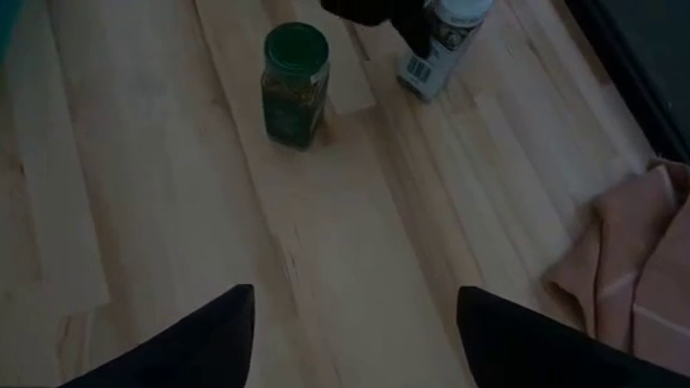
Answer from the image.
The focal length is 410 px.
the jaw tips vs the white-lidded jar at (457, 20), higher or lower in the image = Lower
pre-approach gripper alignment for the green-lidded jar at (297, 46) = Left by 0.030 meters, up by 0.076 meters
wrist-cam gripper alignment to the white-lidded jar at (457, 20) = Right by 0.089 meters, up by 0.096 meters
